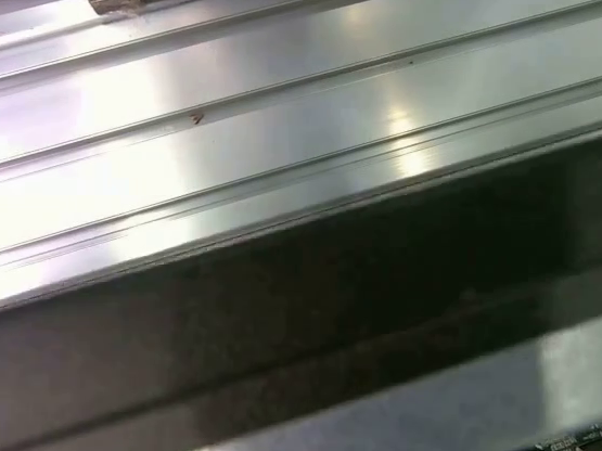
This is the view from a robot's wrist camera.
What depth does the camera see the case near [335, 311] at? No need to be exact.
around 188 mm

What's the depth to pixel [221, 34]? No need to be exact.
around 210 mm

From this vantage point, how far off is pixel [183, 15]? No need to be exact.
around 210 mm

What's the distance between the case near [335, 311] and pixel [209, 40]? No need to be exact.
around 144 mm

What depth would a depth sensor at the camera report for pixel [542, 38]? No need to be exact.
around 210 mm

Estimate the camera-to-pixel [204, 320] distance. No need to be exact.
around 187 mm

